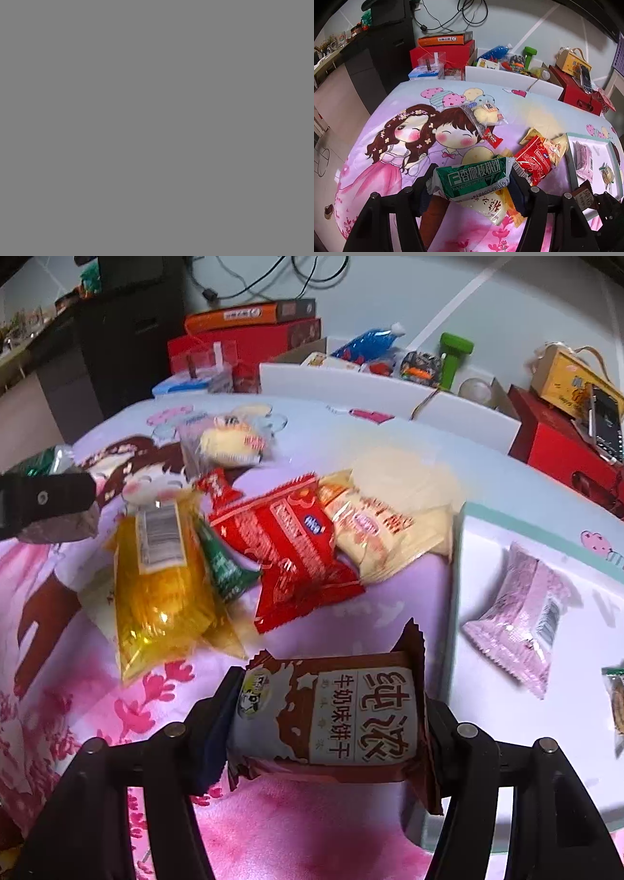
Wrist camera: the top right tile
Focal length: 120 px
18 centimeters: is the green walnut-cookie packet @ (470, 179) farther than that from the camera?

No

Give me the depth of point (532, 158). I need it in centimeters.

19.0 centimeters

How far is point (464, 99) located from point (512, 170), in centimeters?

28.6 centimeters

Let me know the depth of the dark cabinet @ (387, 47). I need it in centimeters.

37.7 centimeters

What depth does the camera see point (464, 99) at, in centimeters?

35.1 centimeters

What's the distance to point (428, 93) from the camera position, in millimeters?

365 millimeters

